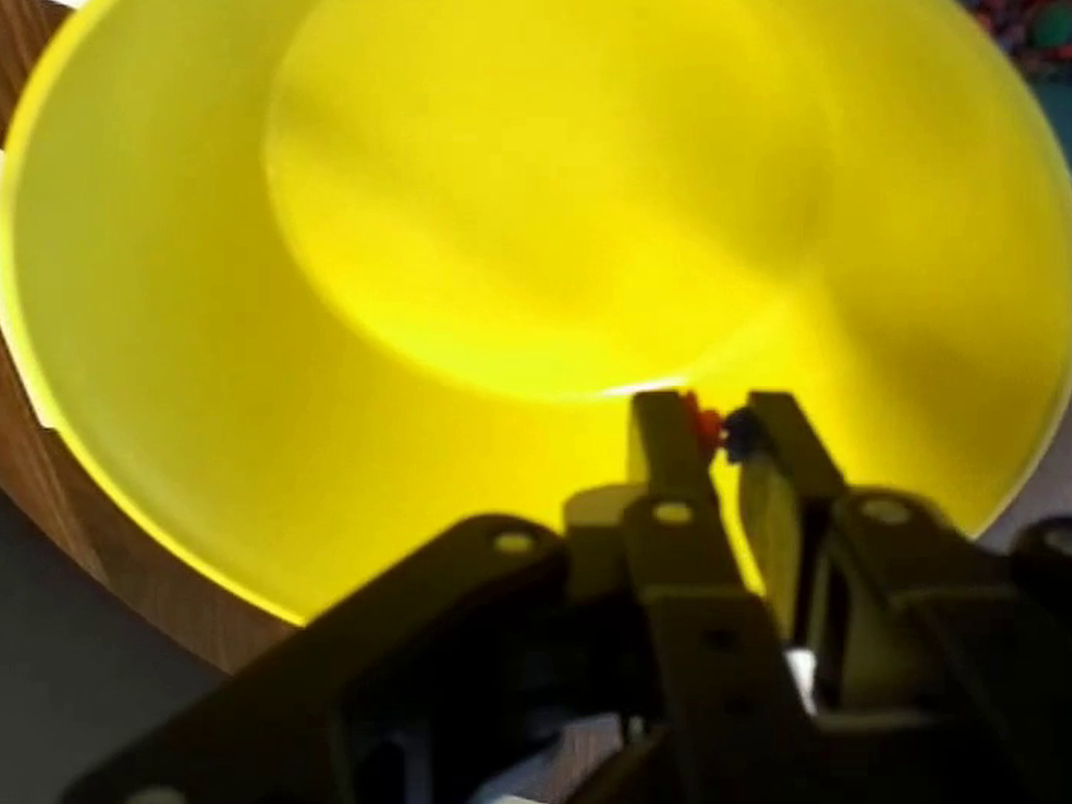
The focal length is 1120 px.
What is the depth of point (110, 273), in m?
0.205
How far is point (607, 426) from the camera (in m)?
0.266
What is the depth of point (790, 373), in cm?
24.6
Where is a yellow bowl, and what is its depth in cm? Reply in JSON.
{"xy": [511, 133], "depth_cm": 23.0}
